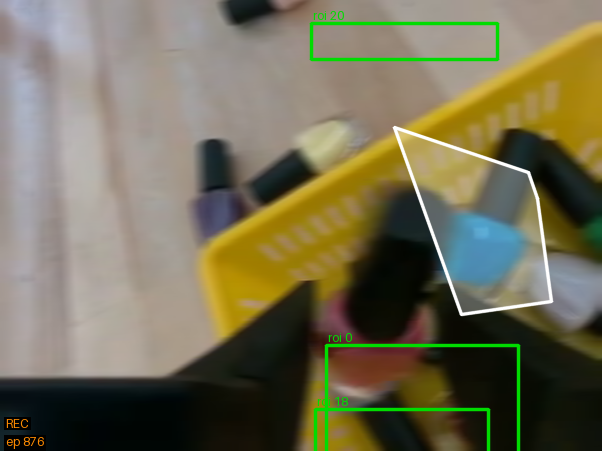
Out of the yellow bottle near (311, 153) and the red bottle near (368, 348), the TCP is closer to the red bottle.
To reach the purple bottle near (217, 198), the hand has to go left.
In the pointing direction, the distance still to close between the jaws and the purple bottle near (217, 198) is 3.8 inches.
